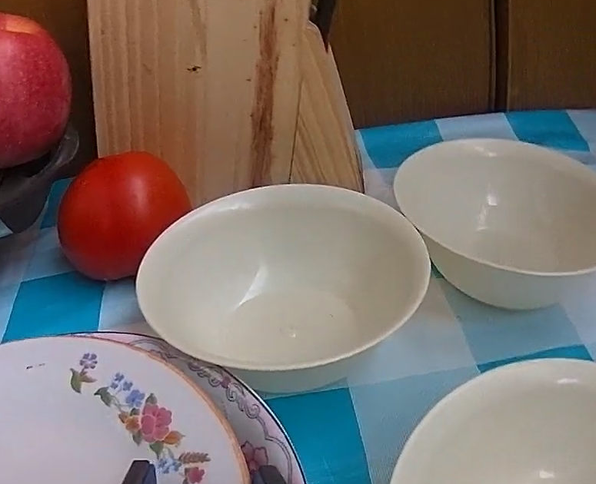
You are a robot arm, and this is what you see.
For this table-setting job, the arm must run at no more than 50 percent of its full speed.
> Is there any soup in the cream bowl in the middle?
No, that bowl is empty.
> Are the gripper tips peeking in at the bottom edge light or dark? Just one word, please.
Dark
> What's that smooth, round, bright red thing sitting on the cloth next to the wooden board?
It looks like a ripe tomato.
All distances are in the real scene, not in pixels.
> Measure the straight-line distance from the spot at pixel (299, 31) to the spot at pixel (238, 164). Round it.
about 8 cm
> Could you work out the distance between the flowered plate at (43, 425) and the spot at pixel (336, 445)? Round it.
about 11 cm
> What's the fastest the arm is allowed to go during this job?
It may run at up to 50 percent of its full speed.
